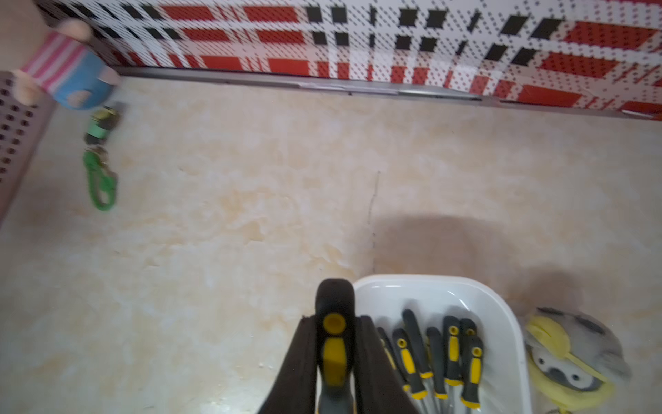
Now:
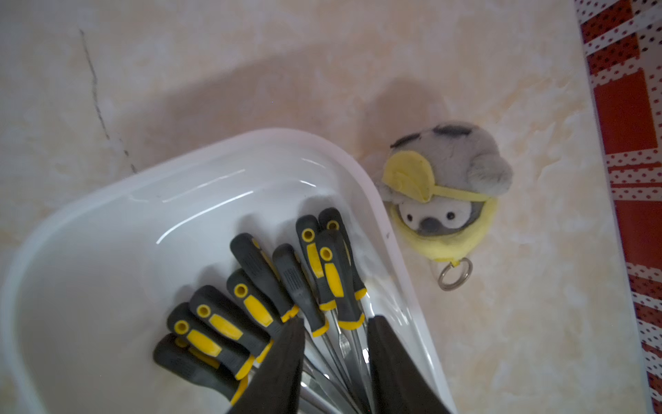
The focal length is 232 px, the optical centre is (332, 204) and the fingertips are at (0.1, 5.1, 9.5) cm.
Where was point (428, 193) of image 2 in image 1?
[563, 354]
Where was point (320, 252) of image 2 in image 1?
[470, 347]
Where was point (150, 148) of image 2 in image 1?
[386, 237]
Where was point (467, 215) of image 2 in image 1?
[588, 383]
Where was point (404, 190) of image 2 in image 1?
[544, 343]
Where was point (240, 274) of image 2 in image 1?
[402, 332]
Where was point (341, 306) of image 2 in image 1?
[469, 388]
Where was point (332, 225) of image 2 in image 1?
[470, 332]
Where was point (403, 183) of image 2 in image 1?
[544, 338]
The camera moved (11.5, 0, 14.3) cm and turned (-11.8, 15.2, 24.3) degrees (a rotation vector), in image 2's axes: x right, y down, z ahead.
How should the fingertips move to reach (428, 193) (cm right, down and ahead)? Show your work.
Same point in image 1: (563, 354)
Lens distortion: small
With the camera's turn undone = (563, 354) rotated by (11.8, -15.2, -24.3) degrees = (477, 205)
Shift in x = 477 − 428 = 49 px
Pixels from centre = 477 − 332 = 145 px
Depth = (focal length × move right − pixels from centre × move ahead) / shift = (232 × 11.5 − 145 × 14.3) / 49 = (2668 − 2073.5) / 49 = 594.5 / 49 = 12.1 cm
Right of the camera = (x − centre x) × depth / focal length = (428 − 332) × 12.1 / 232 = 5.0 cm
Down from the camera = (y − centre y) × depth / focal length = (193 − 204) × 12.1 / 232 = -0.6 cm
From the fingertips = (right, down, depth) − fingertips = (5.0, -0.6, 12.1) − (0.1, 5.1, 9.5) = (4.9, -5.7, 2.6) cm
Would the fingertips close on that exact spot? no
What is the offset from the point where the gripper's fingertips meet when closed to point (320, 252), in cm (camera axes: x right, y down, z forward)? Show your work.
Same point in image 1: (470, 347)
Lens distortion: small
With the camera's turn undone = (470, 347) rotated by (11.8, -15.2, -24.3) degrees = (419, 233)
Shift in x = 419 − 320 = 99 px
Pixels from centre = 419 − 332 = 87 px
Depth = (focal length × move right − pixels from centre × move ahead) / shift = (232 × 11.5 − 87 × 14.3) / 99 = (2668 − 1244.1) / 99 = 1423.9 / 99 = 14.4 cm
Right of the camera ≈ -0.7 cm
Down from the camera ≈ 2.8 cm
From the fingertips = (right, down, depth) − fingertips = (-0.7, 2.8, 14.4) − (0.1, 5.1, 9.5) = (-0.8, -2.3, 4.9) cm
Would the fingertips close on that exact spot? no
